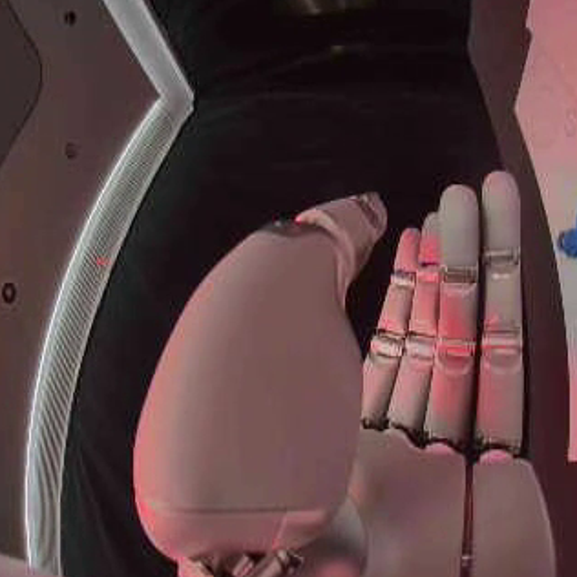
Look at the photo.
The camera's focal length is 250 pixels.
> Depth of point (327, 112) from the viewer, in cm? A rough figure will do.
84
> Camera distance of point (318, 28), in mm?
870
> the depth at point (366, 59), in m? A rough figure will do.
0.84
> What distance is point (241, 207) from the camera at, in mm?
871
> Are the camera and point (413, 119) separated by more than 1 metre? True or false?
False
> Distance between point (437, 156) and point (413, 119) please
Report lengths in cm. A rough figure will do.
15
